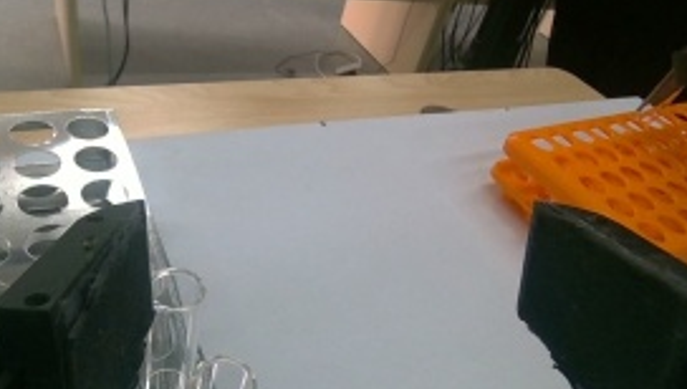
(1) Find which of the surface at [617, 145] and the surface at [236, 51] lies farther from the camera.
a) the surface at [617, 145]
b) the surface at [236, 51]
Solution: b
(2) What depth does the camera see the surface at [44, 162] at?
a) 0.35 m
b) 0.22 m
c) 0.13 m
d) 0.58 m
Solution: b
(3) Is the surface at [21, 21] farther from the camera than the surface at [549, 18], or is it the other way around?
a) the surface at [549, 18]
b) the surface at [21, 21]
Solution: b
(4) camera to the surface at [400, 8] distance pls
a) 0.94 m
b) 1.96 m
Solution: b
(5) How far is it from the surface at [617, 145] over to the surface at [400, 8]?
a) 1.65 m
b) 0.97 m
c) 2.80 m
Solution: a
